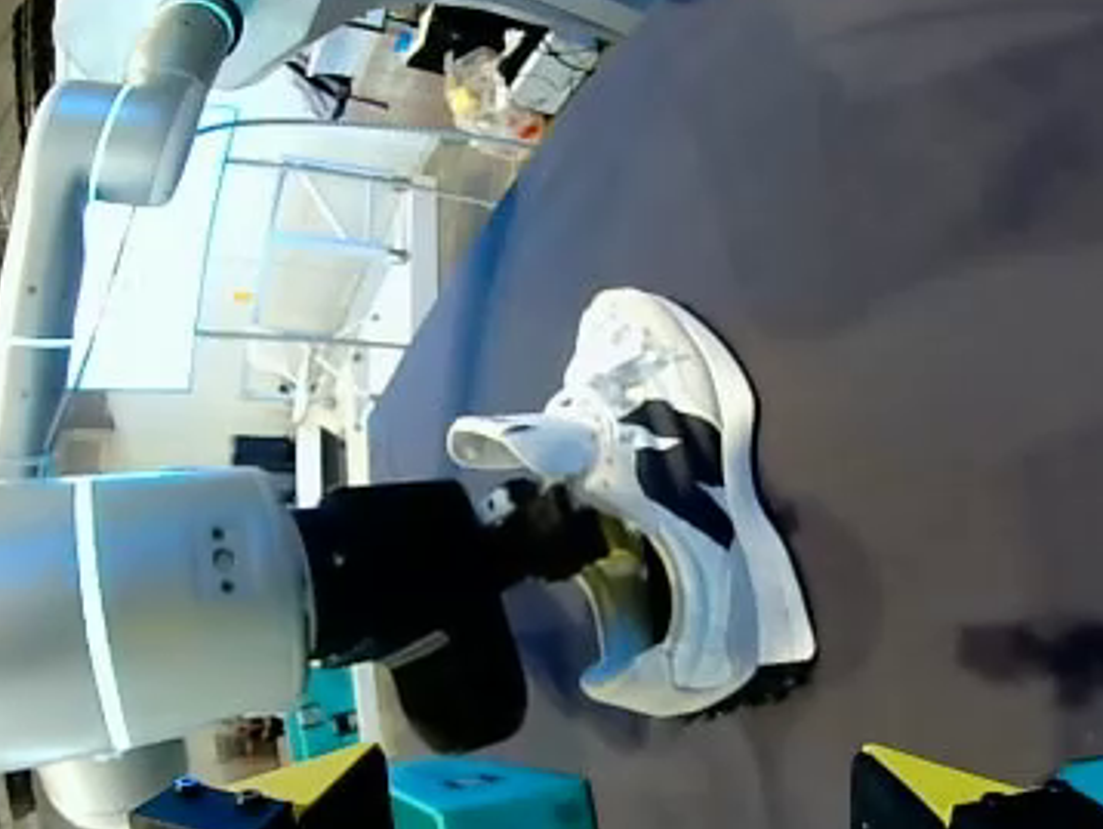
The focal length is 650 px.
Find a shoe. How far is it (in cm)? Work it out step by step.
Position in the image: (645, 432)
Edges: (570, 365), (751, 684)
Span in the image = √((751 - 570)² + (684 - 365)²) = 367 px
Real span ≈ 20.9 cm
Distance = focal length × real span / span in the image = 650 × 20.9 / 367 = 37.0 cm
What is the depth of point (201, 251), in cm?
170.9
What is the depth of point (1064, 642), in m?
0.23
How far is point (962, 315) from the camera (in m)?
0.28
